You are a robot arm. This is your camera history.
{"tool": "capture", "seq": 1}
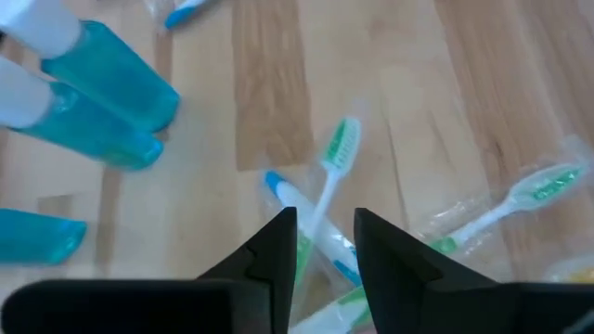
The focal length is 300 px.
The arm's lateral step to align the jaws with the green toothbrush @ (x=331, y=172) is 0.8 cm right.
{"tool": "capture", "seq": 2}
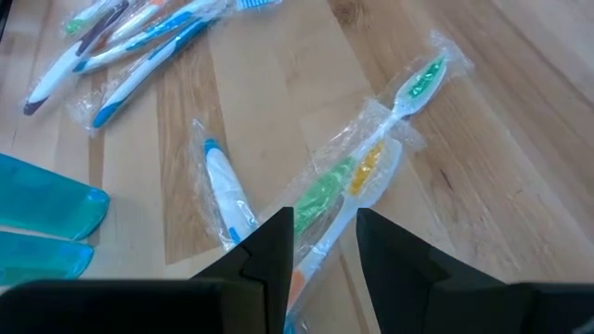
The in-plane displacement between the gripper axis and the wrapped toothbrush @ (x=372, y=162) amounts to 2.6 cm right and 0.7 cm up.
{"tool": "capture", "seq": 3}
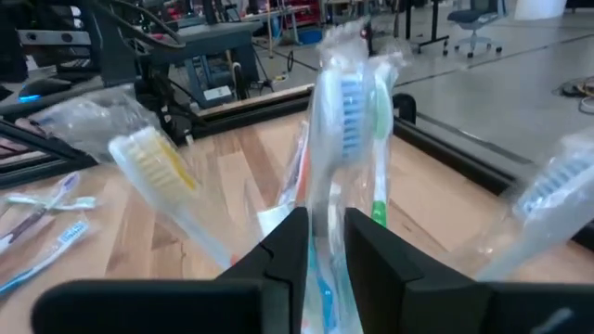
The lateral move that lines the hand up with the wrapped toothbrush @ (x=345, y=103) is 0.5 cm right.
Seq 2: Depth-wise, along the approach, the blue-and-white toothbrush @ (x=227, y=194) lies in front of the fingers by 4.3 cm.
